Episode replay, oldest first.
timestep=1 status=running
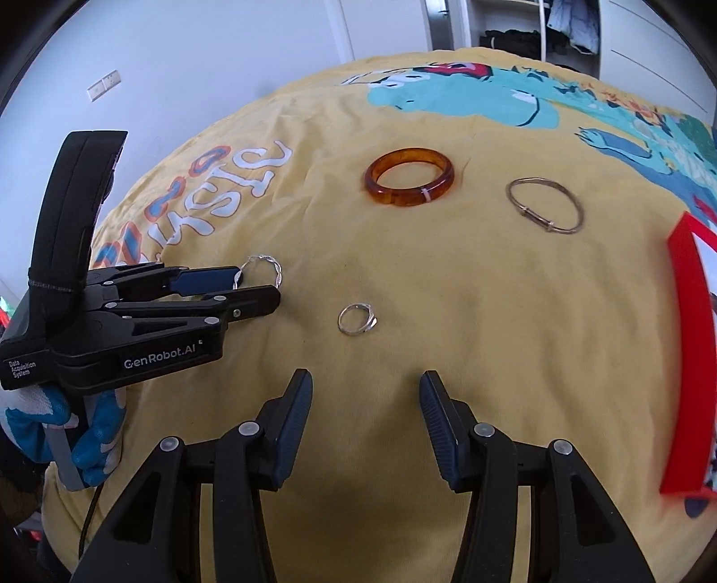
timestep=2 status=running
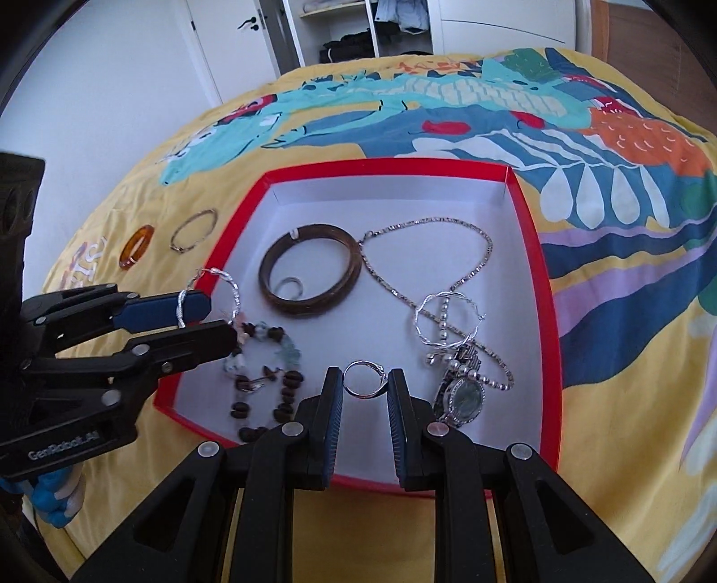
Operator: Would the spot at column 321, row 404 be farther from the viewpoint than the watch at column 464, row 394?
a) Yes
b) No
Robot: b
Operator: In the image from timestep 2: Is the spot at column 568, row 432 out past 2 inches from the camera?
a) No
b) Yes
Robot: b
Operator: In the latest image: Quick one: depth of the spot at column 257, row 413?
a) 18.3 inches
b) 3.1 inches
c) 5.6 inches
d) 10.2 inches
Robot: c
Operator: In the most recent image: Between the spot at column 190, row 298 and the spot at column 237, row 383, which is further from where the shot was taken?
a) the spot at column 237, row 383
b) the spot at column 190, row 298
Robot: a
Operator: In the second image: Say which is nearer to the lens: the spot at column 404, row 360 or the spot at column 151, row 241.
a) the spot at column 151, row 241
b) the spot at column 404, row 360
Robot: b
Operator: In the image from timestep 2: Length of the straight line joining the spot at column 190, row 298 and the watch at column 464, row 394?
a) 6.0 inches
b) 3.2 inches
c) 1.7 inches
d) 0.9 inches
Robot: a
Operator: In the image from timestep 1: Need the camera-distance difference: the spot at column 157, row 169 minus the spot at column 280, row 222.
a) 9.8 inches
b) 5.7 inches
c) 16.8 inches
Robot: a
